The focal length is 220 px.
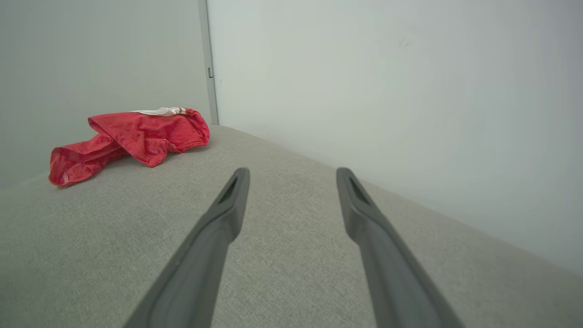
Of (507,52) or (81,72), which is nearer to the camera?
(507,52)

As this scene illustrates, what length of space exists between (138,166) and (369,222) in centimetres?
45.8

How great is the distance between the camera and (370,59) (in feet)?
1.651

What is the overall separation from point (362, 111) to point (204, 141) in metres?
0.383

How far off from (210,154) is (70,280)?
29.0cm

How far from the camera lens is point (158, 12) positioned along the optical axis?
0.649 metres

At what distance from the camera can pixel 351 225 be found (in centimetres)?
8.4

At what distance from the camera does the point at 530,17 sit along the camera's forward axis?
0.331m

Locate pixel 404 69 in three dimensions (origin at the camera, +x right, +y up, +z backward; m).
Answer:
(0.245, 0.197, -0.468)

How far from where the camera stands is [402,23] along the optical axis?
1.455 feet

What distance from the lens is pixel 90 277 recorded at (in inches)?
9.05

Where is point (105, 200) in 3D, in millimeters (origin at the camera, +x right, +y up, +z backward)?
(-279, -59, -327)

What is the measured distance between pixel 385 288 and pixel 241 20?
809mm

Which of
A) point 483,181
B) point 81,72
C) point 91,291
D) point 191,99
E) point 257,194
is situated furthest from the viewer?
point 191,99

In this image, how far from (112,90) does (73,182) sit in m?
0.388

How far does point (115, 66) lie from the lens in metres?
0.609

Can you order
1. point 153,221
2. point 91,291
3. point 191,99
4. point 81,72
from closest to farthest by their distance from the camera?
1. point 91,291
2. point 153,221
3. point 81,72
4. point 191,99

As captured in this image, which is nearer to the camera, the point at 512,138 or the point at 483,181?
the point at 512,138

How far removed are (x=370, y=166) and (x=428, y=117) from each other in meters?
0.179

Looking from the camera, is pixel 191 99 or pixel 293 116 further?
pixel 191 99

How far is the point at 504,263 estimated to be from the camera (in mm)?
283

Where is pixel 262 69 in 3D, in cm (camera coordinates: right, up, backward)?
(-8.7, 29.2, -70.2)

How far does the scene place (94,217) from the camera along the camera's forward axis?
0.298 metres
